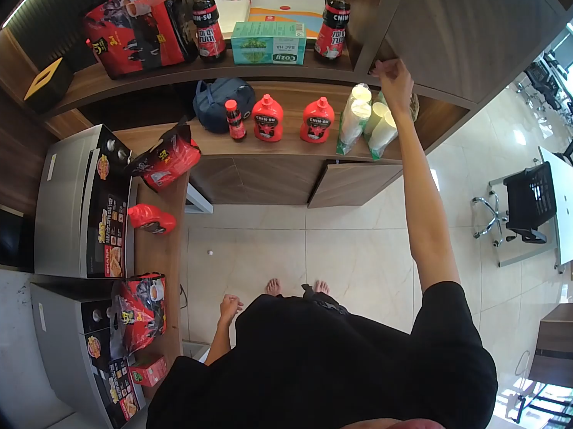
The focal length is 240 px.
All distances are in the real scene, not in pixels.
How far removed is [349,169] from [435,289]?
2.432ft

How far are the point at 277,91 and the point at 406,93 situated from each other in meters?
0.640

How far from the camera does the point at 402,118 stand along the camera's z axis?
14.41 inches

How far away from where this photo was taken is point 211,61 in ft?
1.411

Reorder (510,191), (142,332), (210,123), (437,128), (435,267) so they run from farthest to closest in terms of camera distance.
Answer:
(510,191) > (210,123) > (437,128) > (142,332) > (435,267)

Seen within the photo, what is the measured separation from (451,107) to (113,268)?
1.225 metres

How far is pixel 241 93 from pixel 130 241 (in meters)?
0.681

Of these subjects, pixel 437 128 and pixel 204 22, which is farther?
pixel 437 128

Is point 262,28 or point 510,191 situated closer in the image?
point 262,28

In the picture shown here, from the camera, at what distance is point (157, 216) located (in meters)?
0.661

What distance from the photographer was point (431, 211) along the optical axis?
31.6 centimetres

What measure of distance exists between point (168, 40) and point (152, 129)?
523mm

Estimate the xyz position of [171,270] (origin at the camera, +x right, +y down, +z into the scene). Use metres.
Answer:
(-0.400, 0.196, 0.736)

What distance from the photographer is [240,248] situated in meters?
1.541

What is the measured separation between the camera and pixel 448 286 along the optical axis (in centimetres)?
24.5

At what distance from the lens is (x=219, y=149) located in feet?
2.849

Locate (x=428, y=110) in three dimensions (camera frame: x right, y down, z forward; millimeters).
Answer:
(536, -395, 711)

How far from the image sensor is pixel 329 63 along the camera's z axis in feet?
1.479

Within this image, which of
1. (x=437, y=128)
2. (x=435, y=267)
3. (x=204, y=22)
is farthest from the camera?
(x=437, y=128)

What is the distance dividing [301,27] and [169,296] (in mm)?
874

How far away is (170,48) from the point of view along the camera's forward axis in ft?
1.220

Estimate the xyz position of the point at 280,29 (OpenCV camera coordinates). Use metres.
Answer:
(-0.018, -0.364, 0.359)

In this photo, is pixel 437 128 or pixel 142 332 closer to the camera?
pixel 142 332
